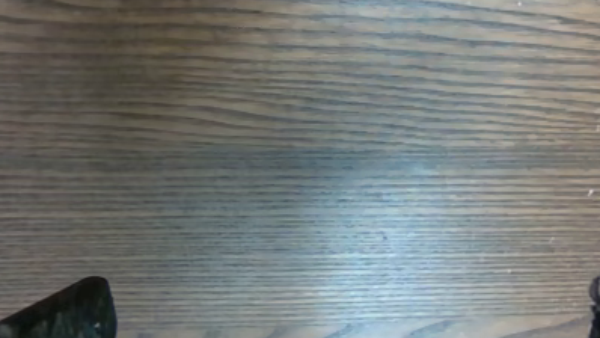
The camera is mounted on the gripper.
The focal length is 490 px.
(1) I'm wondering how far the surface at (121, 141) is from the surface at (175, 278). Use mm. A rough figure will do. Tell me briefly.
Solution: About 67 millimeters, straight-line.
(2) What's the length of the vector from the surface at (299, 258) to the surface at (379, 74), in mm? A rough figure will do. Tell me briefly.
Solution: Around 89 millimeters.
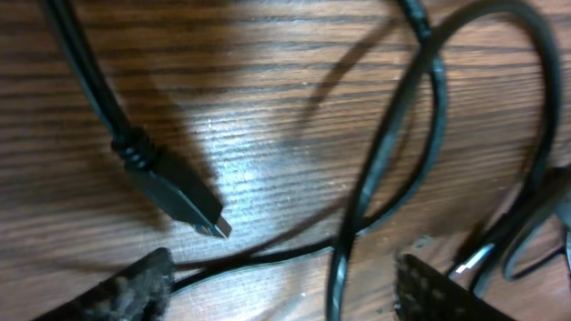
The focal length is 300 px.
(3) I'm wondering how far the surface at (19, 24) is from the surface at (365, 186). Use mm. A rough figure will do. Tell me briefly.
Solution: About 110 millimeters, straight-line.
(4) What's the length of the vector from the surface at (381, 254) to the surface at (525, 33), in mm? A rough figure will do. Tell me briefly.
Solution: Around 106 millimeters.
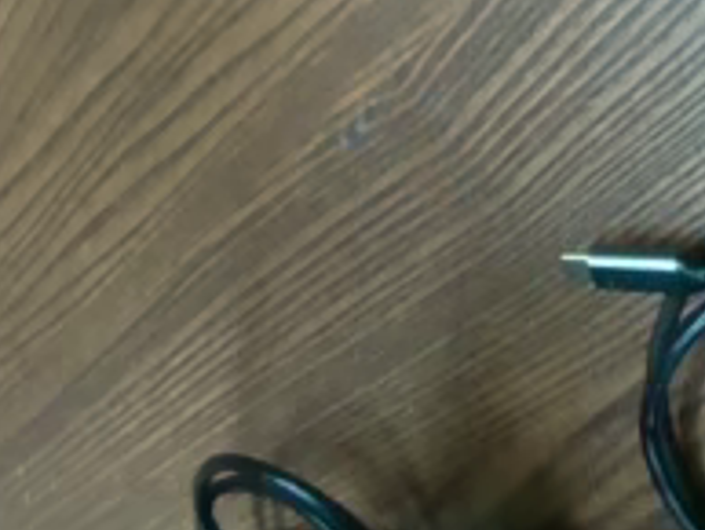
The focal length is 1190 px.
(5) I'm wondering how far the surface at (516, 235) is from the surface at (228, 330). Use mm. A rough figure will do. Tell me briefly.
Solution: About 112 millimeters, straight-line.
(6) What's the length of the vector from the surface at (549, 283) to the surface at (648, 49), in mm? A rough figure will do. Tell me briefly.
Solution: Around 63 millimeters.
